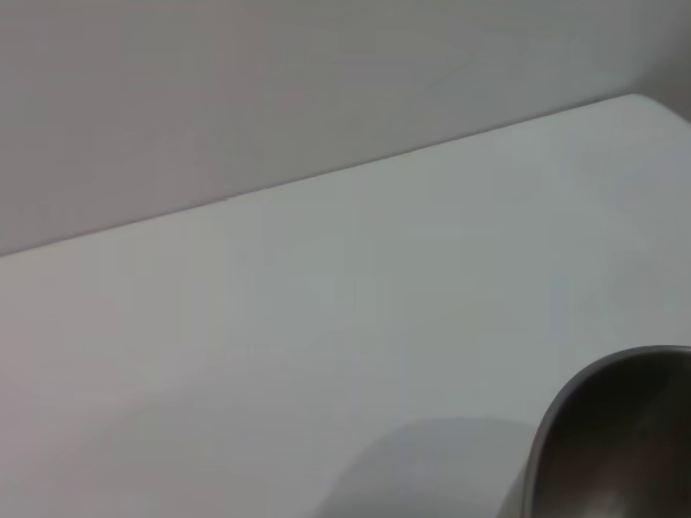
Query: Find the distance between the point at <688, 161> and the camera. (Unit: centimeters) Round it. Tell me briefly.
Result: The point at <688, 161> sits 64 cm from the camera.
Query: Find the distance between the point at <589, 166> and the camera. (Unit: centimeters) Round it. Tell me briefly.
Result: The point at <589, 166> sits 60 cm from the camera.
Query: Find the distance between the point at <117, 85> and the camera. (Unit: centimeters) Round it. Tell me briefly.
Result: The point at <117, 85> sits 33 cm from the camera.
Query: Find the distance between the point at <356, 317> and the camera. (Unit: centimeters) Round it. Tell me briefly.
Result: The point at <356, 317> sits 40 cm from the camera.
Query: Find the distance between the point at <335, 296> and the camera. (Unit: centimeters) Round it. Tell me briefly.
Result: The point at <335, 296> sits 41 cm from the camera.
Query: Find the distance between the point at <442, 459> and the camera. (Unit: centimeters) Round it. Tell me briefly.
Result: The point at <442, 459> sits 35 cm from the camera.
